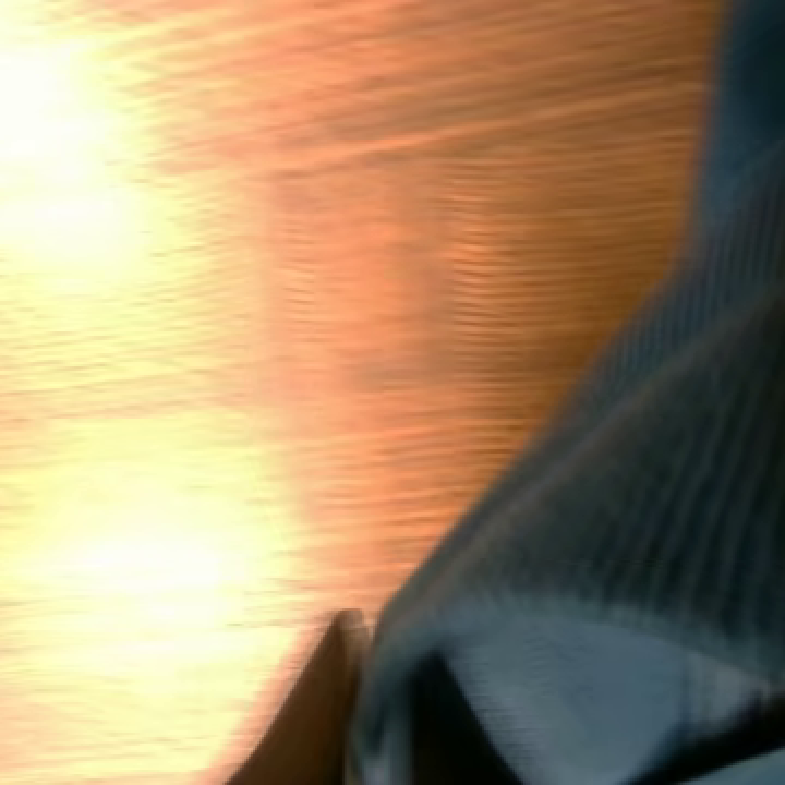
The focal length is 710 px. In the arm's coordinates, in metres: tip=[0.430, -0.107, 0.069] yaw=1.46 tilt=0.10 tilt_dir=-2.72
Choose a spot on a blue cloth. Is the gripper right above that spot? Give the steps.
Blue cloth: at (779, 524)
Where the gripper would land: (398, 416)
Gap right in the image ≈ 0.042 m
Gap up in the image ≈ 0.027 m (measured in the arm's xy plane; from this camera angle, the point appears below the landing spot)
Image right, in the arm's axes = (cos(yaw), sin(yaw)) = (cos(1.46), sin(1.46)) = (0.111, 0.994)
Image up, in the arm's axes = (-sin(yaw), cos(yaw)) = (-0.994, 0.111)
Move = gap right × image right + gap up × image up = 0.042 × (0.111, 0.994) + 0.027 × (-0.994, 0.111) = (-0.022, 0.045) m
New position = tip + move = (0.430, -0.107) + (-0.022, 0.045) = (0.408, -0.062) m
Distance to move = √((-0.022)² + 0.045²) = 0.050 m
Lined up (within 0.02 m)? 0.050 ≥ 0.02, so no
